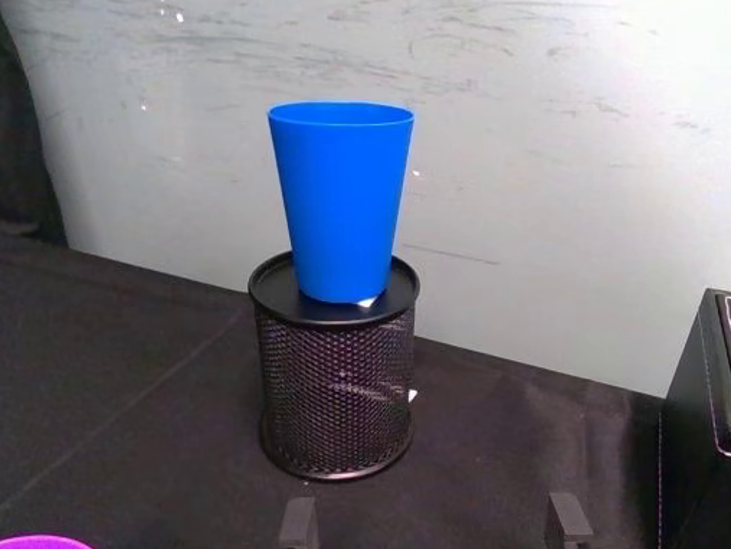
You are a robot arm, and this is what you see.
how wide would u say the blue cup is
Answer in centimetres.
Answer:
Approx. 5.0 cm
Say the depth of the blue cup. Answer in centimetres.
Answer:
Approx. 22.0 cm
how long is the blue cup actually, not in the image
Answer in centimetres.
Answer:
Approx. 9.5 cm
